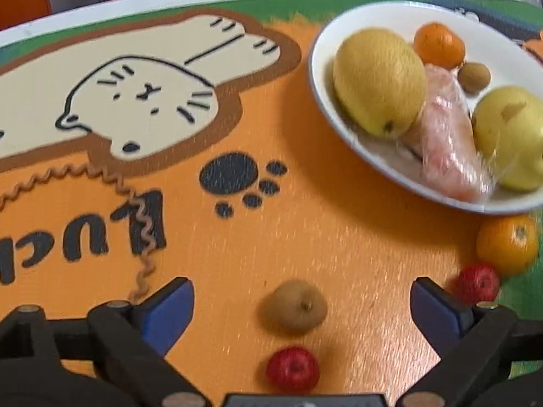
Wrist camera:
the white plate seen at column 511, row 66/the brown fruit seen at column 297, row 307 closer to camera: brown fruit
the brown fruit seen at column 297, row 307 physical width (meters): 0.027
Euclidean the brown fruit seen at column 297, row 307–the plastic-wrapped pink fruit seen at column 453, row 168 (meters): 0.106
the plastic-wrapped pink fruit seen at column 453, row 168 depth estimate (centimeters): 20.4
